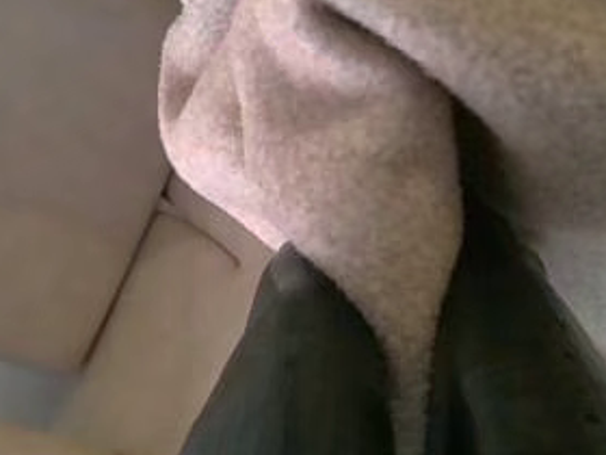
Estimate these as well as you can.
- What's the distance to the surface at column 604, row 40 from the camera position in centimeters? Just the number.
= 6.5
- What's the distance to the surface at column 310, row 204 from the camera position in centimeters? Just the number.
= 7.0
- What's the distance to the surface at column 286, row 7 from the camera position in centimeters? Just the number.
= 6.9
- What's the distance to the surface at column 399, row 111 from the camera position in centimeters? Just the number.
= 6.7
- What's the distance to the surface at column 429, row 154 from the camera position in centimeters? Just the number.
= 6.8
